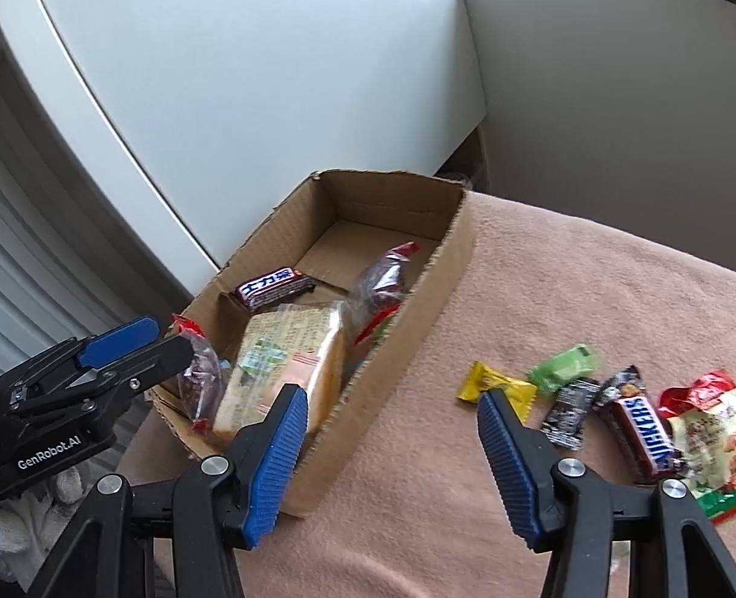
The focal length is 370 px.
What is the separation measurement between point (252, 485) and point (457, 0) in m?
0.726

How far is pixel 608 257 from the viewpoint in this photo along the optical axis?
254 mm

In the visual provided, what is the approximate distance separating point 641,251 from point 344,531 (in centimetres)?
30.3

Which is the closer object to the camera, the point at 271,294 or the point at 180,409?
the point at 180,409

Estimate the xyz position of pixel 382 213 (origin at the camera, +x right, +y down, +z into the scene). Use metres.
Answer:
(0.013, -0.079, 0.342)

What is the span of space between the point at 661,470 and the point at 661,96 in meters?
0.607

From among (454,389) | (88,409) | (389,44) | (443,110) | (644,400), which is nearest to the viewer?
(88,409)

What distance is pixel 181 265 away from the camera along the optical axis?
0.316 metres

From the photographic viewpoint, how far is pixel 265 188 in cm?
37.2

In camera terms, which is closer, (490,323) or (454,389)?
(454,389)

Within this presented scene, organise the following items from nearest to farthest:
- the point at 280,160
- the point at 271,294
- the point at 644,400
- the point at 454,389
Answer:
the point at 644,400 → the point at 454,389 → the point at 271,294 → the point at 280,160

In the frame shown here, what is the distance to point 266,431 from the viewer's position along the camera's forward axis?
3.68 inches

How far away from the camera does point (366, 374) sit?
0.664ft

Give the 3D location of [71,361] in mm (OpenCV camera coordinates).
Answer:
(-187, 39, 178)

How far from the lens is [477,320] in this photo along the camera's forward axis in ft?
0.866

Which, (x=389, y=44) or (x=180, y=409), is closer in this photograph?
(x=180, y=409)

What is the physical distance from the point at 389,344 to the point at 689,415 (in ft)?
0.642

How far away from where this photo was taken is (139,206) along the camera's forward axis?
266mm

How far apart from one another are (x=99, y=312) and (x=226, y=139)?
26.4 cm

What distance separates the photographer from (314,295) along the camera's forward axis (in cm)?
32.6

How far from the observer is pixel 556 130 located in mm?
611

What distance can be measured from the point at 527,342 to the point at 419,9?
50.9 centimetres

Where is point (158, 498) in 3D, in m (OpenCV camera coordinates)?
(-0.049, 0.045, 0.067)
